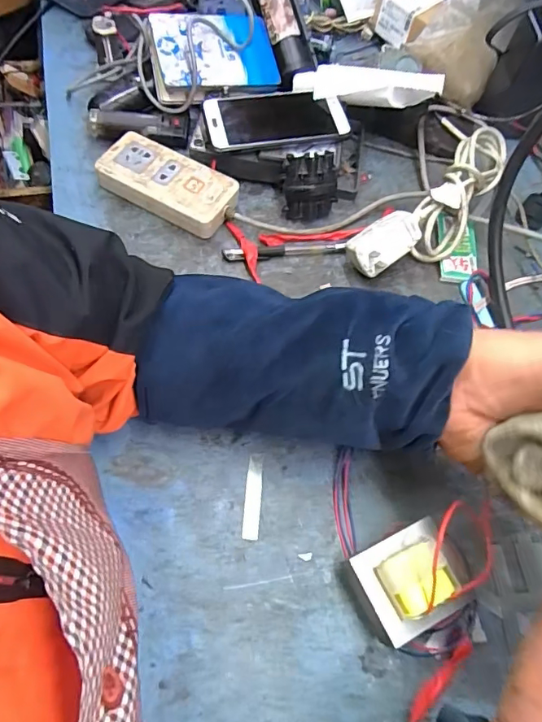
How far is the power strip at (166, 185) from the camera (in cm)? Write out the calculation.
Endpoints: (103, 152), (231, 216)
Real span ≈ 15.5 cm
Apparent span = sqrt((231 - 103)^2 + (216 - 152)^2) = 143 px
Focal length ≈ 490 px
Depth = focal length * real span / apparent span = 490 * 15.5 / 143 = 53.1 cm
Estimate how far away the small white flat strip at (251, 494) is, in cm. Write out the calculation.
Endpoints: (256, 457), (249, 542)
Real span ≈ 6.8 cm
Apparent span = sqrt((256 - 249)^2 + (542 - 457)^2) = 85 px
Depth = focal length * real span / apparent span = 490 * 6.8 / 85 = 39.2 cm
